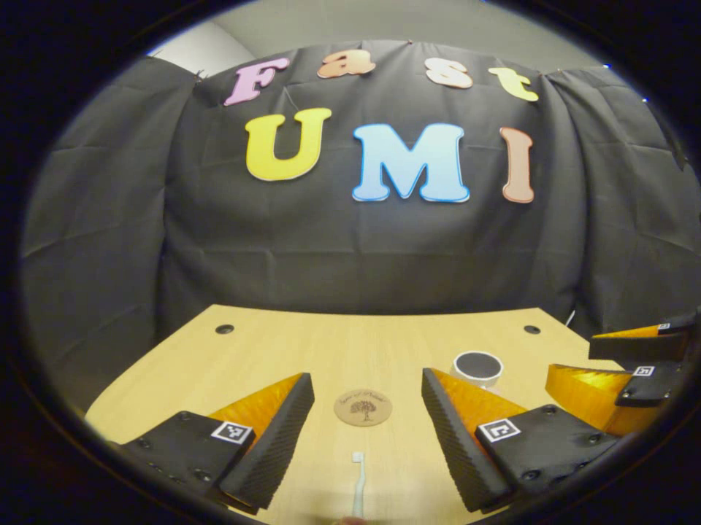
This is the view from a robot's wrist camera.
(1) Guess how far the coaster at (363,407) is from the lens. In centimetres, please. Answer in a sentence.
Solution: It's 35.0 cm away.
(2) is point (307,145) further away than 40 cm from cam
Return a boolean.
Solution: true
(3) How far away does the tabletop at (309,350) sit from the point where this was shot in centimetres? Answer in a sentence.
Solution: The depth is 55.1 cm.
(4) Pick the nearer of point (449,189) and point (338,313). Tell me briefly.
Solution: Closer: point (449,189)
